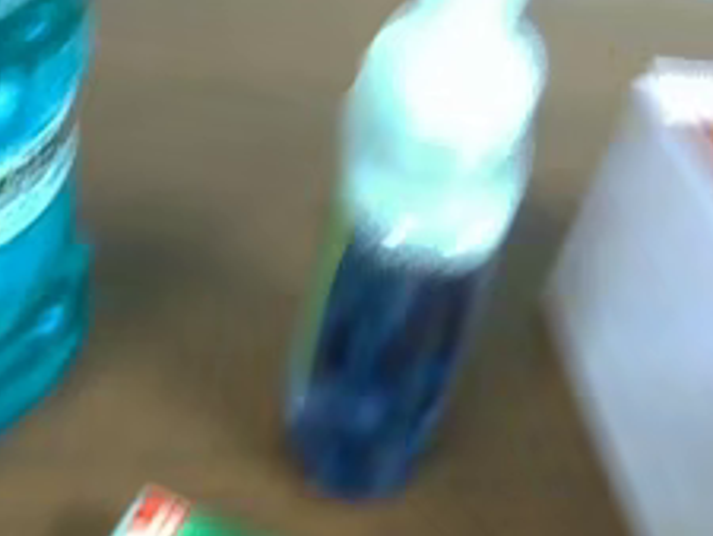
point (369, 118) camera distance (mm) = 247
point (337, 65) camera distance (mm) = 519
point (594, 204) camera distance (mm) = 365
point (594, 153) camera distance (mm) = 498
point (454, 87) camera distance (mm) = 238
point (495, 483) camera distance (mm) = 326
